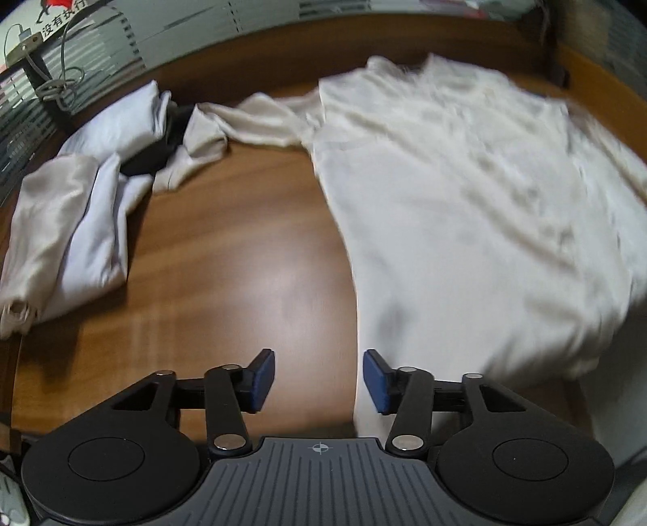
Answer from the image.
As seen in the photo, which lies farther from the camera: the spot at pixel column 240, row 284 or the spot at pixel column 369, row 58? That's the spot at pixel column 369, row 58.
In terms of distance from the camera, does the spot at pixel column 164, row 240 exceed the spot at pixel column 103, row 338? Yep.
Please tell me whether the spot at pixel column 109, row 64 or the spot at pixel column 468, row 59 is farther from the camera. The spot at pixel column 468, row 59 is the farther one.
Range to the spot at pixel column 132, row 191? Its depth is about 337 millimeters.
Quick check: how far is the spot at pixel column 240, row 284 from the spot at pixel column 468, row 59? Looks like 662 millimeters.
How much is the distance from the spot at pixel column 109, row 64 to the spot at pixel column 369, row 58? approx 534 millimeters
